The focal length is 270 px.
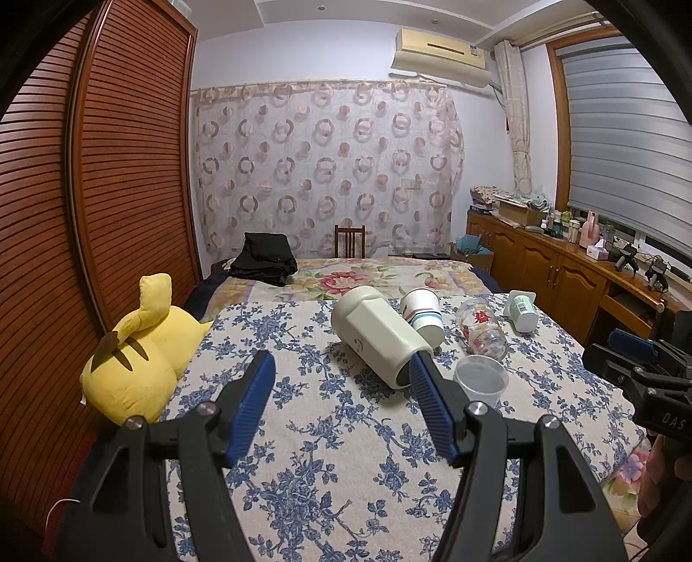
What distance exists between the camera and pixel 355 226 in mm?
2172

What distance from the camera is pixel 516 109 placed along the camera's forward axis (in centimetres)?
147.9

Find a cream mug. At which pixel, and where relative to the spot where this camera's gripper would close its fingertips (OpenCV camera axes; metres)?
(380,337), offset (0.043, 0.024, 0.175)

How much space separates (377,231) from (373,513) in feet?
7.084

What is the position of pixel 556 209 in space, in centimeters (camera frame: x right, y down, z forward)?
(163.0, -59.9, 148.0)

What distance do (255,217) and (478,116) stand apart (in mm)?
2201

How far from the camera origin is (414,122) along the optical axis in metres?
1.825

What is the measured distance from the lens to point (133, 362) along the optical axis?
17.34 inches

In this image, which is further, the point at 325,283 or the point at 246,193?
the point at 246,193

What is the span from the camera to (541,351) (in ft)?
1.154

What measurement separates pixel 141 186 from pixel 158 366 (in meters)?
0.674

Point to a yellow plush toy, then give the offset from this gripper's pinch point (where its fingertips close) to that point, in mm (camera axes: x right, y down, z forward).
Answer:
(138, 358), offset (-471, 129, 328)

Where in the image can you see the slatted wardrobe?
(108,173)

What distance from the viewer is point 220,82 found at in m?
1.539

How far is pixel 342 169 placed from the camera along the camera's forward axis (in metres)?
1.974

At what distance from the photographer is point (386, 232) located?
221.0 centimetres

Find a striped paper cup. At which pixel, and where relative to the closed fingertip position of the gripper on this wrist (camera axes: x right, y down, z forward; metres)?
(424, 317), offset (0.117, 0.010, 0.240)

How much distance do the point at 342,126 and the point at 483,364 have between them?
2090mm

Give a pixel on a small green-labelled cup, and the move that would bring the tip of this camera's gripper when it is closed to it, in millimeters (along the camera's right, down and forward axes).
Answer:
(523, 310), offset (323, 7, 266)

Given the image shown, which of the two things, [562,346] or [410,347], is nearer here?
[410,347]

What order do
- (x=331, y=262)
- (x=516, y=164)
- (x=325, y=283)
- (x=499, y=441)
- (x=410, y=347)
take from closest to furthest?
(x=499, y=441) → (x=410, y=347) → (x=325, y=283) → (x=331, y=262) → (x=516, y=164)

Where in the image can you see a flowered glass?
(482, 328)

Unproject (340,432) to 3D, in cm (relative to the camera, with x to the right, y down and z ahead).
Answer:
(-0.4, 15.4, 25.2)
